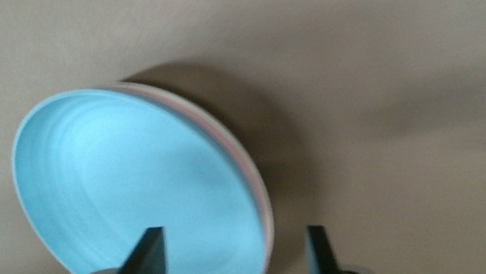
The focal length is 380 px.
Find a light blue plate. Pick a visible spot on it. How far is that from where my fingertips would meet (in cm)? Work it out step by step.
Where the fingertips would meet: at (236, 240), depth ≈ 16.4 cm
Light blue plate: at (111, 164), depth ≈ 28.8 cm
Ahead = object depth - fingertip depth = 28.8 - 16.4 = 12.4 cm
Right of the fingertips ≈ -10.3 cm
Down from the fingertips ≈ -1.2 cm
Total distance = sqrt(ahead^2 + right^2 + down^2) = sqrt(12.4^2 + (-10.3)^2 + (-1.2)^2) = 16.2 cm
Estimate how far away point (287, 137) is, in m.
0.26
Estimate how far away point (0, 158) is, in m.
0.34
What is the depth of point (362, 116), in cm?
24.5
